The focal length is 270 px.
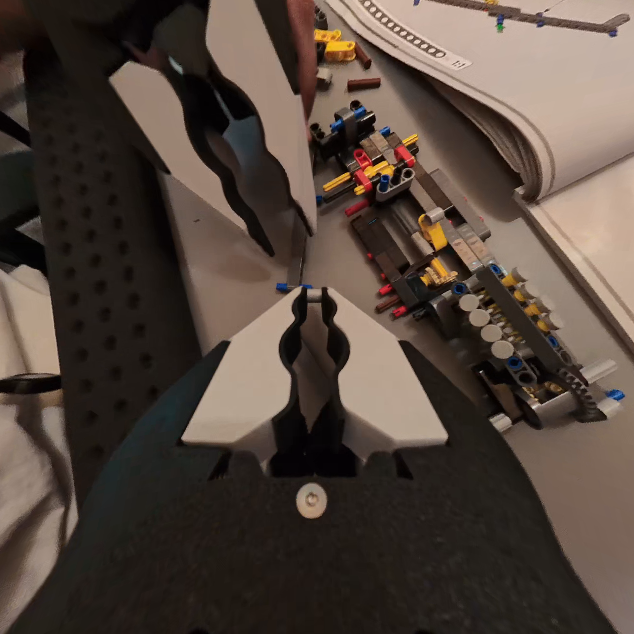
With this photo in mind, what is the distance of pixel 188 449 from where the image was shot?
0.062 meters

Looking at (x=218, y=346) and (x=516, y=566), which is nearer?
(x=516, y=566)

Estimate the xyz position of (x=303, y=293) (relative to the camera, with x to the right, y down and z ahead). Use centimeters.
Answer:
(-0.6, -1.1, 12.4)

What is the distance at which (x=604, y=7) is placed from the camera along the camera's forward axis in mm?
160

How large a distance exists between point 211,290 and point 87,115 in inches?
7.36

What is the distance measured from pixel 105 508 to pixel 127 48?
0.171m

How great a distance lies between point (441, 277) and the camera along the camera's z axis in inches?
6.02

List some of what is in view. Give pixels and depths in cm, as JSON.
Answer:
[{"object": "beam", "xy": [298, 266], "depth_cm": 17.6}, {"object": "grey table", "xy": [223, 240], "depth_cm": 19.9}, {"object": "long part-built lego model", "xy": [445, 274], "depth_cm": 15.4}, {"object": "open instruction booklet", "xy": [514, 103], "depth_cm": 14.1}]

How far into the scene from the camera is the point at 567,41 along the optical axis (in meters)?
0.157

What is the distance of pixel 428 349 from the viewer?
0.158m

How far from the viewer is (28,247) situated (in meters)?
0.371

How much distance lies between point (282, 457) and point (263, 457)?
0.105 m

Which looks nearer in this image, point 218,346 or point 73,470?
point 218,346

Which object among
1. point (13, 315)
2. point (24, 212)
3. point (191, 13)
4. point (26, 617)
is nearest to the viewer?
point (26, 617)

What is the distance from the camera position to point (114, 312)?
0.183 m

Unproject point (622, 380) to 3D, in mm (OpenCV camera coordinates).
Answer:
(156, 32, 136)

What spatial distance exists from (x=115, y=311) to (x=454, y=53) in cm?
28.1

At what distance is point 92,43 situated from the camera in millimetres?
109
